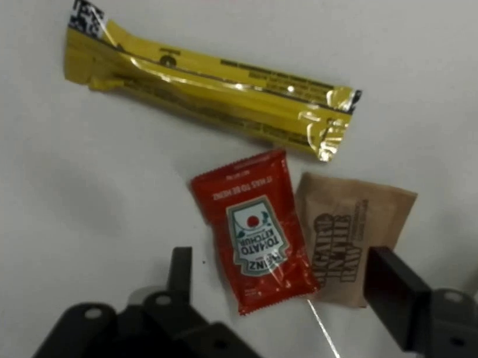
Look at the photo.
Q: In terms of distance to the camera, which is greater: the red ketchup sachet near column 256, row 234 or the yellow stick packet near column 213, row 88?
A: Farther: the red ketchup sachet
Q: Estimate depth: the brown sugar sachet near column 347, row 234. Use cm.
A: Around 18.8 cm.
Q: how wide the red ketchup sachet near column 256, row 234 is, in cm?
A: Something like 3.6 cm.
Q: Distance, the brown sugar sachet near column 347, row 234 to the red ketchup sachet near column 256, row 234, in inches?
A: I'd say 1.7 in.
